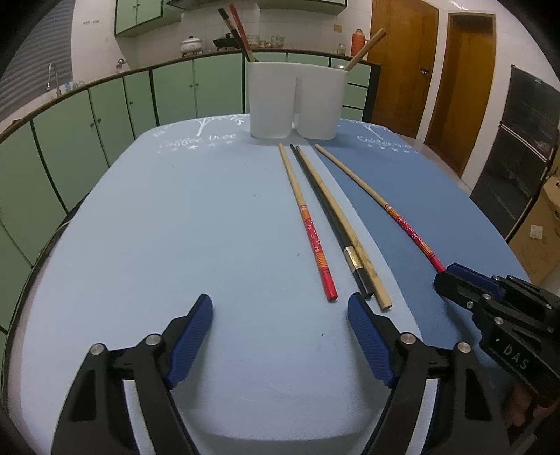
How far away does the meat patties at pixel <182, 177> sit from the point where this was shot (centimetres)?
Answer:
no meat patties in view
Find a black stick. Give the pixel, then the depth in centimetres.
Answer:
<329, 217>, 18.0 centimetres
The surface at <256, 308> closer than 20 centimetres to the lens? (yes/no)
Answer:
yes
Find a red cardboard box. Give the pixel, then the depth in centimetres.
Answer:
not visible
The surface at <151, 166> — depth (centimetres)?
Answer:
~24.3 centimetres
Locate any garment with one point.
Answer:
not in frame
